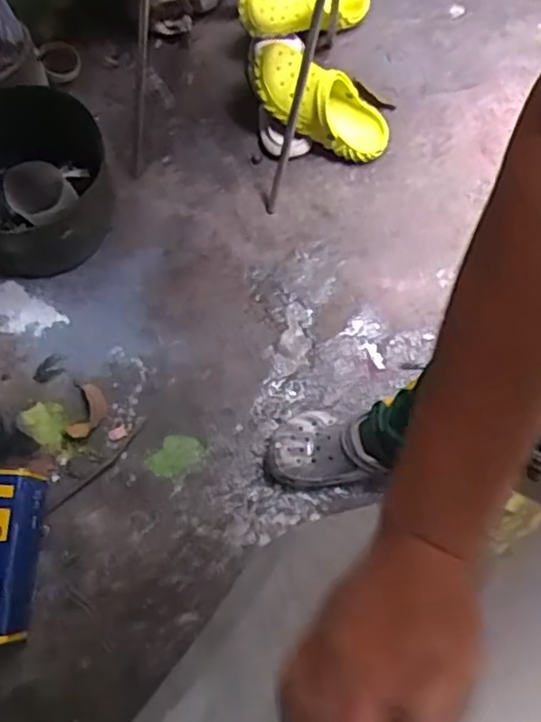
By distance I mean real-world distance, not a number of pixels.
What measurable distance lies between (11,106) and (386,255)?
2.420 feet

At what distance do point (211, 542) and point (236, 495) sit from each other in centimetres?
8.8

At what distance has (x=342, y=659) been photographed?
0.36m

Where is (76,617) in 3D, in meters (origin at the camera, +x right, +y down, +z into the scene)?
(-0.309, 0.407, 1.074)

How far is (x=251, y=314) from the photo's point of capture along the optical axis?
126.3 cm

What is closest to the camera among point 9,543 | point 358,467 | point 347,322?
point 9,543

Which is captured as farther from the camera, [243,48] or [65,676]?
[243,48]

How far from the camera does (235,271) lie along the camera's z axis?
128.4cm

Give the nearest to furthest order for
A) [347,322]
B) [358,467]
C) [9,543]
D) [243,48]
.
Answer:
[9,543] → [358,467] → [347,322] → [243,48]

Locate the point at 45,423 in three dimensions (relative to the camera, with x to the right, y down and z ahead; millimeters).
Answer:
(-390, 108, 1163)

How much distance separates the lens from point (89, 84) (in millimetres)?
1421

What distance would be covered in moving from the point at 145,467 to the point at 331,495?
1.055ft

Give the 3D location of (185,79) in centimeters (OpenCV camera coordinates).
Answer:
(-18.1, -59.4, 141.7)

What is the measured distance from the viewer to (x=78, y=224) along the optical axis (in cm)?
112.7

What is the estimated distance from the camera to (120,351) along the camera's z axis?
1.24 m

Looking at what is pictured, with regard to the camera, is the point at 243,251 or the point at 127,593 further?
the point at 243,251

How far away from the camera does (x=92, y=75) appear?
141.5 cm

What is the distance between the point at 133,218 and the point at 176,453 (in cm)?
46.2

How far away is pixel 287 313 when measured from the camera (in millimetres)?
1270

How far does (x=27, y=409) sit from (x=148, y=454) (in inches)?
8.83

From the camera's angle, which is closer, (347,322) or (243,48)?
(347,322)

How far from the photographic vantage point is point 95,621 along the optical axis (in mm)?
1077

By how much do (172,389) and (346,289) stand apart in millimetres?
381
